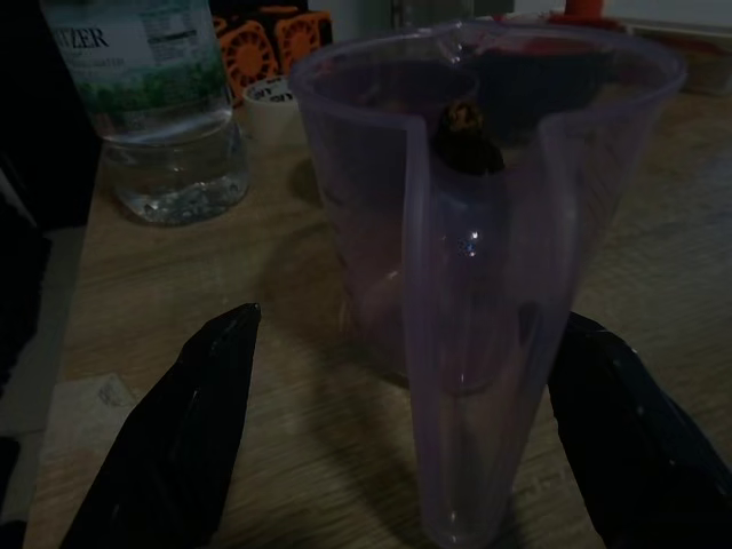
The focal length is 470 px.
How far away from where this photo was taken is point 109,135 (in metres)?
0.239

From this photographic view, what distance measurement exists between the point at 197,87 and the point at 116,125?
4.5 centimetres

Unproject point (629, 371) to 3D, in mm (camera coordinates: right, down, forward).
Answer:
(43, 16, 75)

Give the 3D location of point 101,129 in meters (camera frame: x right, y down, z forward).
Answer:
(-0.140, -0.075, 0.240)

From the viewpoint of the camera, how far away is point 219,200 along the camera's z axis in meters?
0.280

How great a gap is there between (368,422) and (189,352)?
0.290 ft

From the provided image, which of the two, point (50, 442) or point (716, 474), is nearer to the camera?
point (716, 474)

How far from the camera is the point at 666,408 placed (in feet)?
0.227

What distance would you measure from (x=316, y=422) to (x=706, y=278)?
18.3 cm

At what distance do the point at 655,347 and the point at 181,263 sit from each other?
222mm

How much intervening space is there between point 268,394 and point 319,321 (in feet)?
0.134

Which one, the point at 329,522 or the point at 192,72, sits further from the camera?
the point at 192,72

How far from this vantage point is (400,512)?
0.131m

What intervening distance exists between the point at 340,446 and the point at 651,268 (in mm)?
166

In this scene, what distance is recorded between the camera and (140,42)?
213 millimetres

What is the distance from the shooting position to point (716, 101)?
0.382 m

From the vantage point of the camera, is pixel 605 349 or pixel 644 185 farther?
pixel 644 185

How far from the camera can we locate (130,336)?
199mm

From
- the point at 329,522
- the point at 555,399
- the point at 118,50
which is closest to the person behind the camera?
the point at 555,399

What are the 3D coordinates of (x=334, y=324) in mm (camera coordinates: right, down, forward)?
(-15, 22, 197)

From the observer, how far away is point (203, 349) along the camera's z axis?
0.083 m

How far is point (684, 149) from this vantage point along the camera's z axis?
316 millimetres

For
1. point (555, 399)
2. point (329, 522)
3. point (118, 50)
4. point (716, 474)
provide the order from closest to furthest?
point (716, 474)
point (555, 399)
point (329, 522)
point (118, 50)
